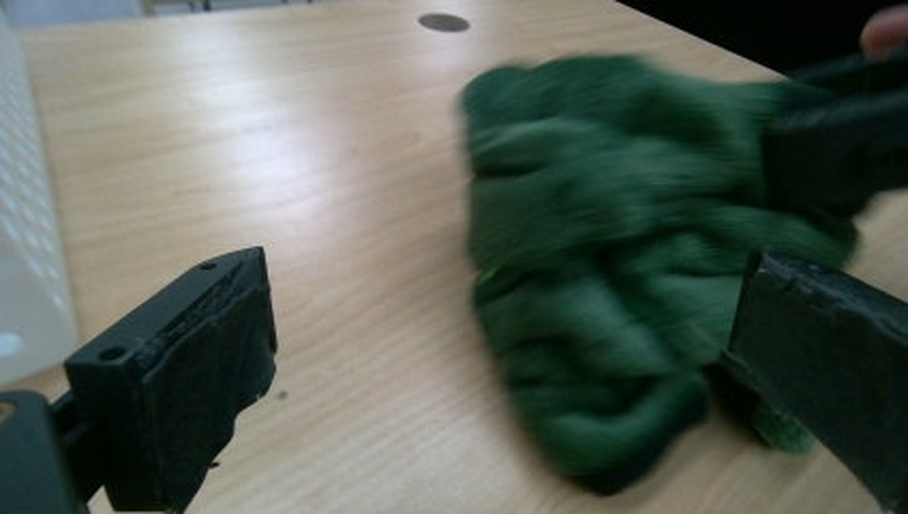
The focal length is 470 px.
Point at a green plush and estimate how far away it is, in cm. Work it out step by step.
Location: (622, 215)
Edge pixels: (648, 64), (678, 434)
Size in pixels = √((678 − 648)² + (434 − 64)²) = 371 px
Physical size ≈ 12.2 cm
Depth = focal length × physical size / size in pixels = 470 × 12.2 / 371 = 15.5 cm
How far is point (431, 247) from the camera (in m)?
0.223
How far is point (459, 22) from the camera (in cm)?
47.1
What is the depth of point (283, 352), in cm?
17.2
